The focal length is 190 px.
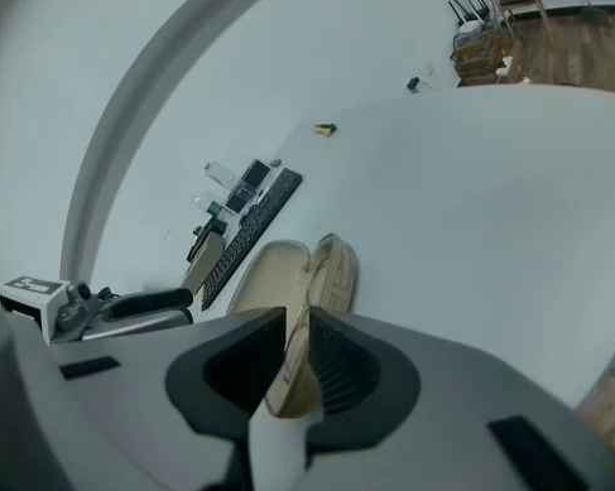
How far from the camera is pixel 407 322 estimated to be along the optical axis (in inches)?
5.11

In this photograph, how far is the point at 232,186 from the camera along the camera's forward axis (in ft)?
2.130

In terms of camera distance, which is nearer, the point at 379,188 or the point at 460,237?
the point at 460,237

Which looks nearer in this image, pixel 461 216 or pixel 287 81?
pixel 461 216

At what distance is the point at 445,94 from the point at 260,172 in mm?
679

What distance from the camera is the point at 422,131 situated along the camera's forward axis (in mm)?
184

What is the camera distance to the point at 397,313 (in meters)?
0.139

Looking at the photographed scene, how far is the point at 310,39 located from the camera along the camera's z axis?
23.05 inches

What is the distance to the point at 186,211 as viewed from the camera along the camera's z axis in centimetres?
83.2

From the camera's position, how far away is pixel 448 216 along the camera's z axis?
0.133m

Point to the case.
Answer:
(321, 263)

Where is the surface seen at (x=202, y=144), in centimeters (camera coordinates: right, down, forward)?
(-47.4, -44.1, 70.8)

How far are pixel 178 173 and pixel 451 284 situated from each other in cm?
99.6

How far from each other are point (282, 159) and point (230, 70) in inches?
19.66

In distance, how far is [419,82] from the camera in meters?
0.819

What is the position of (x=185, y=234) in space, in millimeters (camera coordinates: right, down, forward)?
(-633, -43, 884)

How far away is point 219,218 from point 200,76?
0.664 metres

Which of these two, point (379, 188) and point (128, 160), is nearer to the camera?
point (379, 188)
